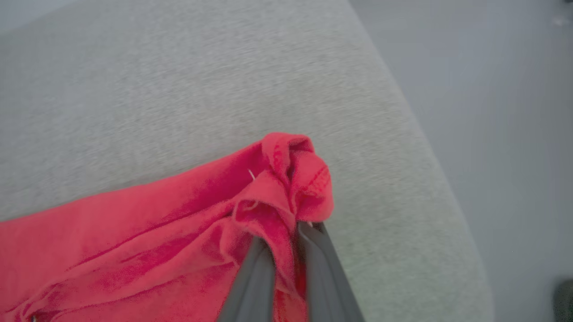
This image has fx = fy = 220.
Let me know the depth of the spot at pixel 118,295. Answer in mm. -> Roughly 139 mm.
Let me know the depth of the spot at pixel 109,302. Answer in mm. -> Roughly 141 mm.
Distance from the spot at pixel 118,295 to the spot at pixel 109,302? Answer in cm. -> That's roughly 1.1 cm.
